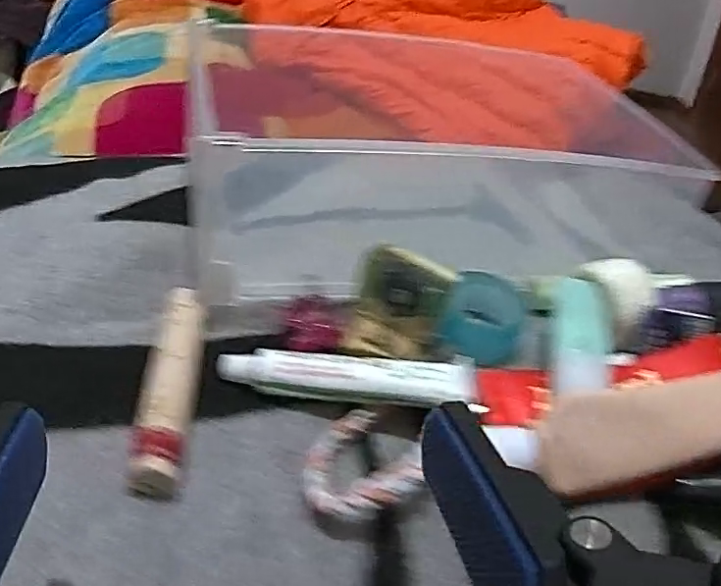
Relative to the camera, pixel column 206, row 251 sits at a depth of 21.9 centimeters.
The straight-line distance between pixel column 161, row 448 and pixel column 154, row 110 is 40.2 centimeters.
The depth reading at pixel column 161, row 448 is 16.6 centimeters.
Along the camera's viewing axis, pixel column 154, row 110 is 48.9 centimeters out.
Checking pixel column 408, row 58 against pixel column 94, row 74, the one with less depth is pixel column 408, row 58.
